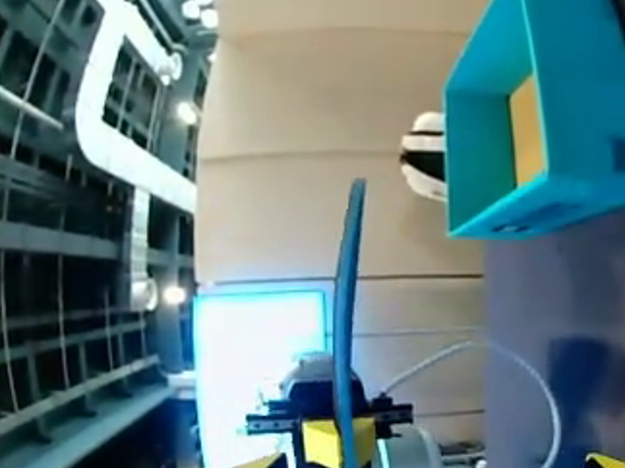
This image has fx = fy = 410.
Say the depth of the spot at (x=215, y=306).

189.0 cm

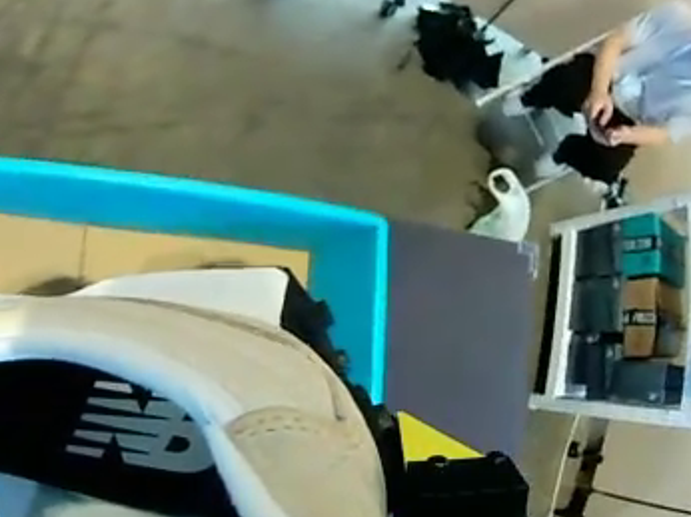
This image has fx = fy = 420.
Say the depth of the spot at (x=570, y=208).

180.1 cm

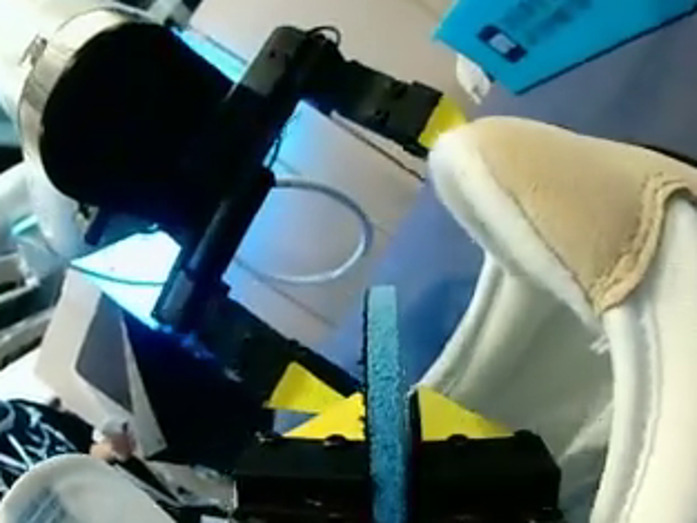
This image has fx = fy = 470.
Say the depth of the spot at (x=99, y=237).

21.2 cm

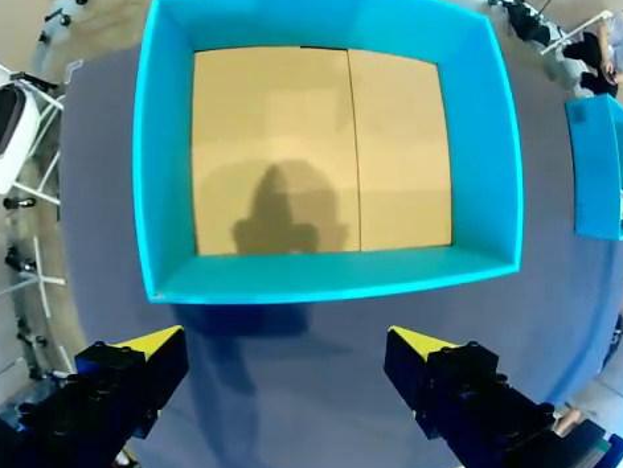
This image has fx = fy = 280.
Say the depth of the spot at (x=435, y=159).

35.8 cm

